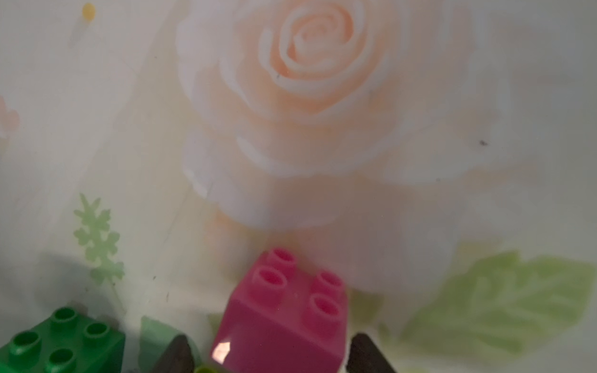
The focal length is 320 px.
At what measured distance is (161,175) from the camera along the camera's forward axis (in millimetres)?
118

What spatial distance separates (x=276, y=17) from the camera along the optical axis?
102mm

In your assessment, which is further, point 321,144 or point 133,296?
point 133,296

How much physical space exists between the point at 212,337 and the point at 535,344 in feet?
0.352

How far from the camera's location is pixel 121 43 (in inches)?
4.41

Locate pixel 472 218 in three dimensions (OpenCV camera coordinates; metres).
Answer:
(0.052, 0.009, 0.103)

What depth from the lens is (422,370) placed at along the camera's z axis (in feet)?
0.373

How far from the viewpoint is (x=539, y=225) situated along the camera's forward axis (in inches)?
3.94

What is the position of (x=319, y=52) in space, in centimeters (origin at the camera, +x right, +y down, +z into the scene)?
(0.6, -4.0, 10.1)

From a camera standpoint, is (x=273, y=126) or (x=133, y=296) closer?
(x=273, y=126)

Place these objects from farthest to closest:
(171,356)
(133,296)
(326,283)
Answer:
(133,296)
(326,283)
(171,356)

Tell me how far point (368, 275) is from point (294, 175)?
1.56 inches

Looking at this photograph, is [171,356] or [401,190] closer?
[171,356]

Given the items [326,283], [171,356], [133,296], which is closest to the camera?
[171,356]

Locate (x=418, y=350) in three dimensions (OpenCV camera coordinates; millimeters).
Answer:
(39, 50, 113)

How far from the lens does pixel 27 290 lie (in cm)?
14.0

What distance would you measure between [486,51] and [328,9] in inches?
1.84

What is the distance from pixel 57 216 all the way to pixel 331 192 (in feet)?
0.385

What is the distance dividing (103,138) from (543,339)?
163 millimetres

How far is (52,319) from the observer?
12.4cm

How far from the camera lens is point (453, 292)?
0.108 m

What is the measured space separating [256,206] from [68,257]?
0.295ft

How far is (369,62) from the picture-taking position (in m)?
0.099
